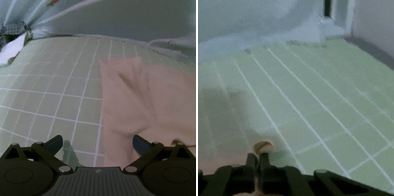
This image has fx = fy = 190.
deeper object, the surface at column 307, row 194 vs the surface at column 315, row 113 = surface at column 315, row 113
estimated depth of the surface at column 365, row 175 (meters) = 0.174
measured depth of the surface at column 213, row 69 (meters) = 0.312
